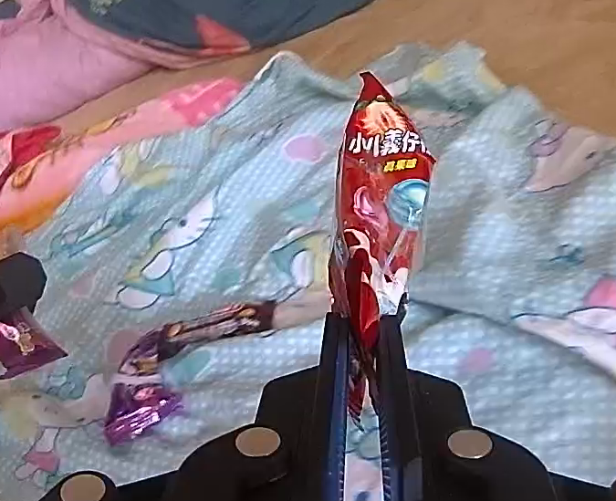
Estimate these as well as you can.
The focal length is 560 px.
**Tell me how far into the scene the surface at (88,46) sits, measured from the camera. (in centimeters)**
Looks like 108.1 cm.

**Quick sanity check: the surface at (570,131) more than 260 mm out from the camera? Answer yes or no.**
yes

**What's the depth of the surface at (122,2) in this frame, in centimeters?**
Approximately 105.1 cm.

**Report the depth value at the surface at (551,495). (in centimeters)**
Looks like 6.8 cm.

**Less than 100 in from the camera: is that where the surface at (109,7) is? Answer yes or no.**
yes

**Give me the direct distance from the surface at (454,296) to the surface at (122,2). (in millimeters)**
1058 mm

